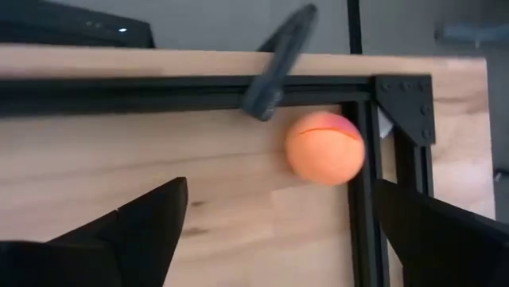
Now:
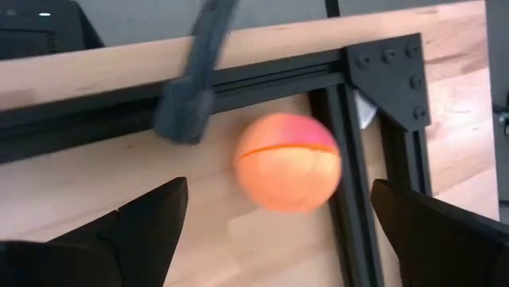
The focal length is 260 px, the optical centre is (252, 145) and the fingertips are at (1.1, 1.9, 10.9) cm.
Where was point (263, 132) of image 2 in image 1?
[311, 121]
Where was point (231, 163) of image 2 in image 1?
[282, 145]
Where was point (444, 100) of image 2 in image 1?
[448, 132]
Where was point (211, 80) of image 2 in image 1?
[283, 81]
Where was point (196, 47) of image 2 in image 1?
[277, 58]
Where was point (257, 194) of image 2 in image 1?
[302, 164]
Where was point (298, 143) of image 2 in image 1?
[337, 128]
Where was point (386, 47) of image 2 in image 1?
[405, 80]
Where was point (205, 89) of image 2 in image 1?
[280, 85]
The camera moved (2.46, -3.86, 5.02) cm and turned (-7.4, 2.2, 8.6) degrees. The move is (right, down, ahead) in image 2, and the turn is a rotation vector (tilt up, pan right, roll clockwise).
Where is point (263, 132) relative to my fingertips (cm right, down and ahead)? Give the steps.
Same point in image 1: (311, 121)
Lens distortion: small
Corrected for the turn = (311, 121) rotated by (7.4, -2.2, -8.6) degrees = (295, 79)
Disparity in y = 79 − 132 = -53 px
Pixels from centre = 79 − 145 = -66 px
Depth = (focal length × move down − pixels from centre × move ahead) / disparity = (260 × (-3.86) − (-66) × 5.02) / (-53) = (-1003.6 − (-331.32)) / (-53) = -672.28 / (-53) = 12.7 cm
Right of the camera = (x − centre x) × depth / focal length = (263 − 252) × 12.7 / 260 = 0.5 cm
Down from the camera = (y − centre y) × depth / focal length = (132 − 145) × 12.7 / 260 = -0.6 cm
Offset = (right, down, depth) − fingertips = (0.5, -0.6, 12.7) − (1.1, 1.9, 10.9) = (-0.6, -2.5, 1.8) cm
If I closed now, would that point be between the fingertips? no
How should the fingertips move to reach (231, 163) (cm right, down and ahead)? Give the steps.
Same point in image 1: (282, 145)
Lens distortion: small
Corrected for the turn = (282, 145) rotated by (7.4, -2.2, -8.6) degrees = (269, 108)
Disparity in y = 108 − 163 = -55 px
Pixels from centre = 108 − 145 = -37 px
Depth = (focal length × move down − pixels from centre × move ahead) / disparity = (260 × (-3.86) − (-37) × 5.02) / (-55) = (-1003.6 − (-185.74)) / (-55) = -817.86 / (-55) = 14.9 cm
Right of the camera = (x − centre x) × depth / focal length = (231 − 252) × 14.9 / 260 = -1.2 cm
Down from the camera = (y − centre y) × depth / focal length = (163 − 145) × 14.9 / 260 = 1.0 cm
Offset = (right, down, depth) − fingertips = (-1.2, 1.0, 14.9) − (1.1, 1.9, 10.9) = (-2.3, -0.9, 4.0) cm
If I closed now, would that point be between the fingertips? no
